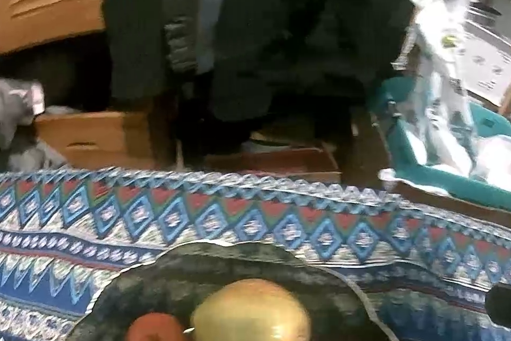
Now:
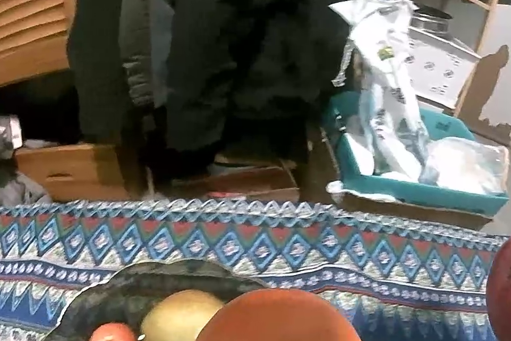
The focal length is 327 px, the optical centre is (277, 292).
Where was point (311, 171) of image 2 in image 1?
[356, 156]
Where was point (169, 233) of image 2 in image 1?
[221, 211]
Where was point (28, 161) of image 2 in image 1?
[49, 128]
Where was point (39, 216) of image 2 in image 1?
[65, 183]
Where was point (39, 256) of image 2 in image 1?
[64, 229]
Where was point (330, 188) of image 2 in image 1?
[383, 175]
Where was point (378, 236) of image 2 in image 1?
[444, 233]
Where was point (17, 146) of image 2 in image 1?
[38, 112]
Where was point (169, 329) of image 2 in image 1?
[230, 324]
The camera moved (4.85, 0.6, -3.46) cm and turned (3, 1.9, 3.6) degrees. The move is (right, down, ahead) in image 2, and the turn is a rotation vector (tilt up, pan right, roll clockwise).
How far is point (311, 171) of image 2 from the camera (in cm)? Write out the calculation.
In image 1: (356, 156)
Lens distortion: too large to triangulate
Estimated depth ≈ 63.8 cm
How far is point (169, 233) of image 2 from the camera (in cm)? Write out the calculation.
In image 1: (221, 211)
Lens distortion: too large to triangulate
Estimated depth ≈ 33.2 cm
